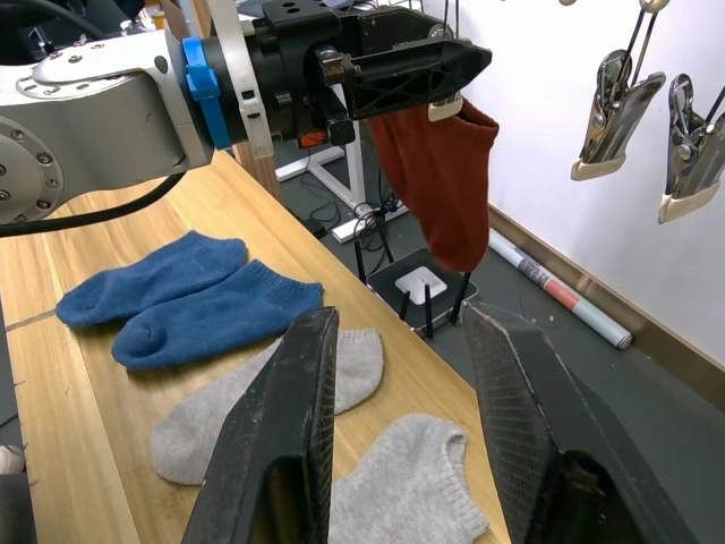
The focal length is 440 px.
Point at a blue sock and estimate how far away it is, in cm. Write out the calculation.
Pixel: (195, 261)
Opposite edges: (61, 321), (240, 240)
Apparent size = √((240 − 61)² + (321 − 240)²) = 196 px
True size ≈ 18.1 cm
Distance from the camera = focal length × true size / apparent size = 440 × 18.1 / 196 = 40.6 cm
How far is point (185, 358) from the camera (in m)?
0.365
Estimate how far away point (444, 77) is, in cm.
20.7
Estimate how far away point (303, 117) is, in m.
0.217
